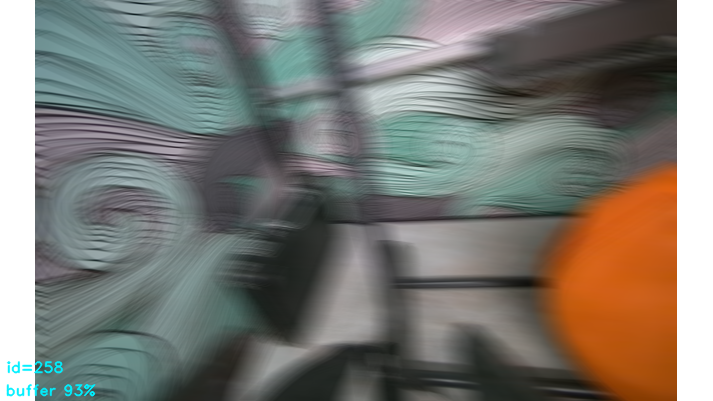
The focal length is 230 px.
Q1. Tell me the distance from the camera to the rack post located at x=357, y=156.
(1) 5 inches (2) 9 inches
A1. (2)

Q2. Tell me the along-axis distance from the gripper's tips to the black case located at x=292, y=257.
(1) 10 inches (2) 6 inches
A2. (1)

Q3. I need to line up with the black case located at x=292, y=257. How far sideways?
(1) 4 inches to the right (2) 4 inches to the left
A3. (2)

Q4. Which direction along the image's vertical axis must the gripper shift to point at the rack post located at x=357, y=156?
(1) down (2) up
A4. (2)

